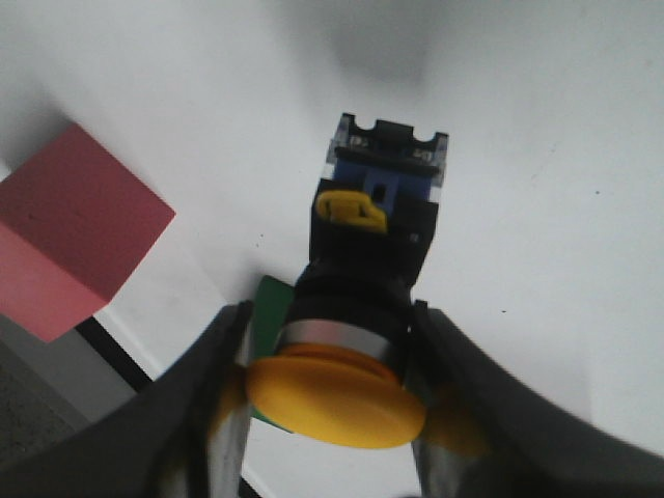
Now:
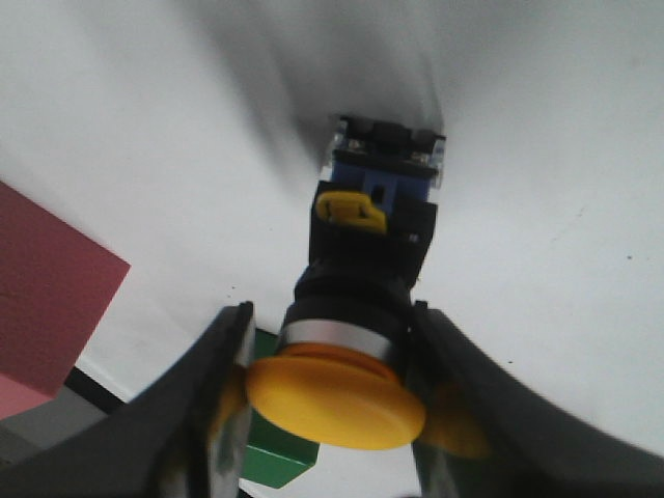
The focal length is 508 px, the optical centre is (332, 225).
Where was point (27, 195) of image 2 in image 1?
[98, 142]
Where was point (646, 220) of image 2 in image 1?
[608, 153]
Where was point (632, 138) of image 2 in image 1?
[590, 75]
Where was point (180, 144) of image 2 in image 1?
[232, 90]
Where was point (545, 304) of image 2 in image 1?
[530, 244]
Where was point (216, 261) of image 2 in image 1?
[250, 207]
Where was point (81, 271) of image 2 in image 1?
[136, 209]
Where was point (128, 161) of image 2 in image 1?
[188, 106]
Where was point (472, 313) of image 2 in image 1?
[468, 257]
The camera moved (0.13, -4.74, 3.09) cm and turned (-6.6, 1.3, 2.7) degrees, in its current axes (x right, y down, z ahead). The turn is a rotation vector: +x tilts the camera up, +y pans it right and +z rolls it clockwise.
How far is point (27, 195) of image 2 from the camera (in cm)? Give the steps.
In image 1: (98, 142)
Lens distortion: small
With the camera's turn undone = (98, 142) rotated by (6.6, -1.3, -2.7) degrees = (73, 91)
Parallax in y = 91 - 195 = -104 px
Pixels from centre = 91 - 225 = -134 px
Depth = (focal length · move down - pixels from centre · move ahead) / parallax = (508 · (-4.74) - (-134) · 3.09) / (-104) = (-2407.92 - (-414.06)) / (-104) = -1993.86 / (-104) = 19.2 cm
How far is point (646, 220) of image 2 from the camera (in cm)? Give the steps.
In image 1: (608, 153)
Lens distortion: small
With the camera's turn undone = (608, 153) rotated by (6.6, -1.3, -2.7) degrees = (595, 80)
Parallax in y = 80 - 220 = -140 px
Pixels from centre = 80 - 225 = -145 px
Depth = (focal length · move down - pixels from centre · move ahead) / parallax = (508 · (-4.74) - (-145) · 3.09) / (-140) = (-2407.92 - (-448.05)) / (-140) = -1959.87 / (-140) = 14.0 cm
